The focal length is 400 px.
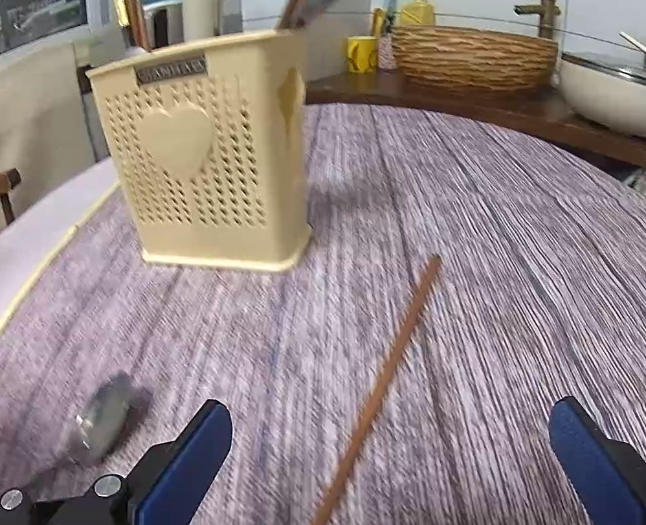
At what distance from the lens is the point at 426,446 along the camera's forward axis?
0.515ft

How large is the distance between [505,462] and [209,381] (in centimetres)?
15.1

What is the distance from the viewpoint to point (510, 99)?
2.305ft

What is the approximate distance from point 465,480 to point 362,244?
0.187 m

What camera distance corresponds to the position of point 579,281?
0.774 feet

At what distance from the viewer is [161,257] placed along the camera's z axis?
29.6 cm

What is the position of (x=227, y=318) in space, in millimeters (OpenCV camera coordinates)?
(-59, 33, 240)

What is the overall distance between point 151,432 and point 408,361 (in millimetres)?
139

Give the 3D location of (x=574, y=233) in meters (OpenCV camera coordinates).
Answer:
(0.209, -0.028, 0.286)

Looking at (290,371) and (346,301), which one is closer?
(290,371)

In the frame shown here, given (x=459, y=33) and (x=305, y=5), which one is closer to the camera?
(x=305, y=5)

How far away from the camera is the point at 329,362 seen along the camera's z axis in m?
0.204

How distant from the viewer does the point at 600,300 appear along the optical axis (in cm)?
21.9

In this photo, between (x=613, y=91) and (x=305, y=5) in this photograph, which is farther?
(x=613, y=91)

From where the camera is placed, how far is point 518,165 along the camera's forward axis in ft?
1.352

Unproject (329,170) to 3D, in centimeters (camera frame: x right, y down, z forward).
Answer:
(0.5, -9.7, 41.3)

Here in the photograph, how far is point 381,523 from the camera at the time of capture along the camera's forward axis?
131 millimetres

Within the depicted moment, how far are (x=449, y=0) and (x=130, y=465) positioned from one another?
4.063 feet

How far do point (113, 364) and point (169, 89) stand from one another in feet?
0.540

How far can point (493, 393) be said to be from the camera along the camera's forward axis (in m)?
0.174

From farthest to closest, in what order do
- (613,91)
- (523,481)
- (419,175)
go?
(613,91), (419,175), (523,481)

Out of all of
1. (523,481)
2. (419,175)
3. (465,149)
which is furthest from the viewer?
(465,149)

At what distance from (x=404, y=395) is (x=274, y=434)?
0.065 meters
